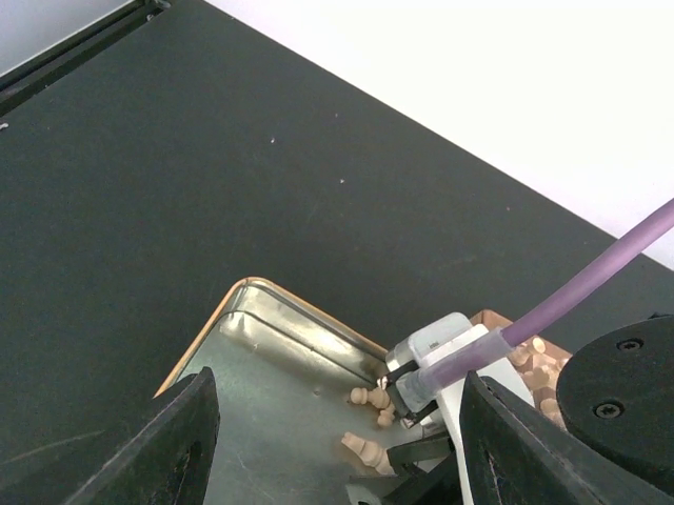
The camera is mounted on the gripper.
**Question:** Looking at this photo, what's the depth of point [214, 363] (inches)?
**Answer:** 11.2 inches.

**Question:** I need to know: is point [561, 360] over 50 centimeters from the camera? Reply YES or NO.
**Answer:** NO.

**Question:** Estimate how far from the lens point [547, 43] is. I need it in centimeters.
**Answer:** 50.3 centimeters.

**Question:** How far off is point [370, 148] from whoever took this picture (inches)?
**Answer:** 19.9 inches.

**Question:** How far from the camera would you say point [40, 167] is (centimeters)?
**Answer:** 31.7 centimeters.

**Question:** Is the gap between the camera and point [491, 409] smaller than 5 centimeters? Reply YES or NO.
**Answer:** NO.

